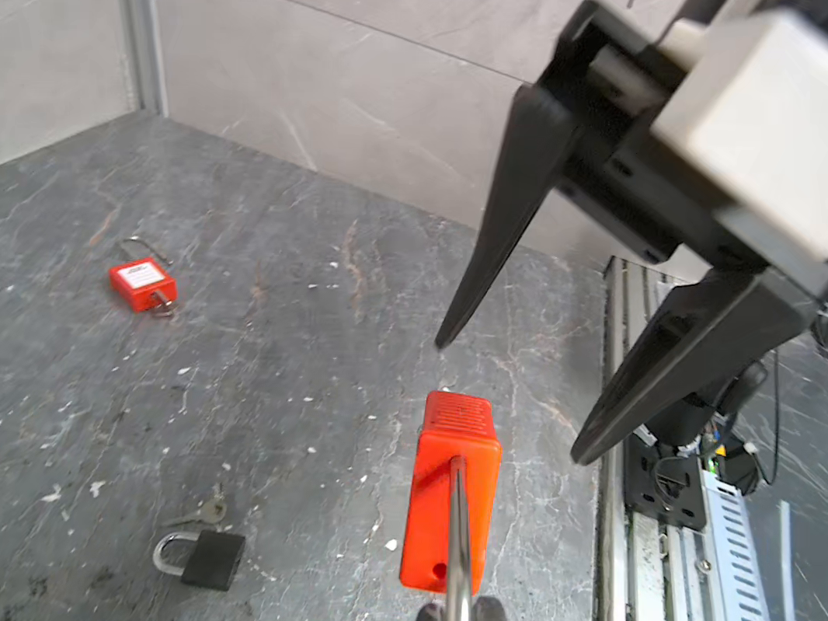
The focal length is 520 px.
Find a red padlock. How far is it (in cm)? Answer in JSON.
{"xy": [144, 284], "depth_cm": 47.5}
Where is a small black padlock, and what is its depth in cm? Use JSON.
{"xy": [210, 566], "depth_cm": 32.5}
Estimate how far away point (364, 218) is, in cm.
68.7
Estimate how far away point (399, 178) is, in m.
0.789
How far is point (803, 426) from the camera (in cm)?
58.3
